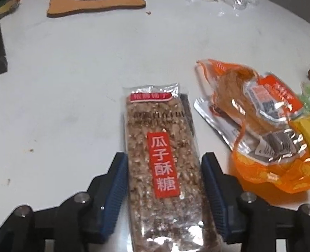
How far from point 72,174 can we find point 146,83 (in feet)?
0.372

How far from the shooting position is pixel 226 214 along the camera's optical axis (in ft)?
0.249

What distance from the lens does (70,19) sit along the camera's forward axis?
0.290m

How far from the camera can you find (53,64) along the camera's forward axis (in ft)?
0.690

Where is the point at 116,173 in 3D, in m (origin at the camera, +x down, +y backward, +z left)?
(0.025, -0.105, 0.020)

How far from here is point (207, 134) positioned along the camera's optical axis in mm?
169

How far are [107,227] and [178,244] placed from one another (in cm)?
3.9

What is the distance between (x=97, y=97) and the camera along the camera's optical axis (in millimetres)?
185

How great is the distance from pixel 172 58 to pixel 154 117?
0.121m

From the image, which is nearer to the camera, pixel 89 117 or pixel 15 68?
pixel 89 117

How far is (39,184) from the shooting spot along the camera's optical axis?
0.125 m

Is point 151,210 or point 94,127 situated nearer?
point 151,210

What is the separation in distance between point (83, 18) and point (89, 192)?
300mm

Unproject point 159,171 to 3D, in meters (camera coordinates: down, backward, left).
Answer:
(0.026, -0.120, -0.002)

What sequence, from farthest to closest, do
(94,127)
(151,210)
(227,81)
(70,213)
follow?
(227,81), (94,127), (151,210), (70,213)

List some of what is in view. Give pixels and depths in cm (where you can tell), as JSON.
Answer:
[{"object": "wooden coaster", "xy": [94, 0], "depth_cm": 33.9}, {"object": "long clear-wrapped seed brittle bar", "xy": [166, 166]}, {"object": "orange dried-fish pack", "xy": [255, 118], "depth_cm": 17.0}, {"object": "white round table", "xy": [70, 77], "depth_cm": 19.8}]

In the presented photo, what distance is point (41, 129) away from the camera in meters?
0.154

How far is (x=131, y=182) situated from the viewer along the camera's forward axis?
117 millimetres
